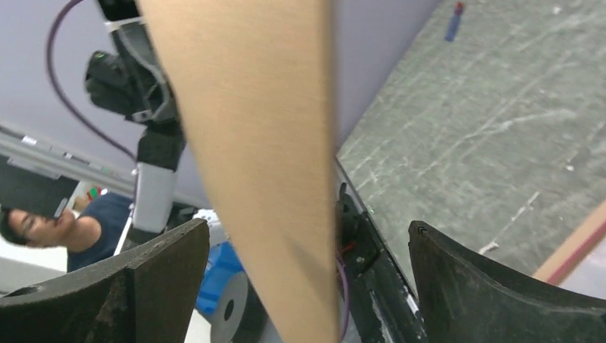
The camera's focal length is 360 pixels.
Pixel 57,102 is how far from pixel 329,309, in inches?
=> 34.0 in
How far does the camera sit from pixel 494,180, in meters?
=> 0.474 m
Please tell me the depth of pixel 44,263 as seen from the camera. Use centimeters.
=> 306.0 cm
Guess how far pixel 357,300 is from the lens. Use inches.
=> 24.0 in
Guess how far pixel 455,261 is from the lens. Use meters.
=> 0.093 m
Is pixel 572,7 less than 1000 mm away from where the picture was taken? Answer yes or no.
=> yes
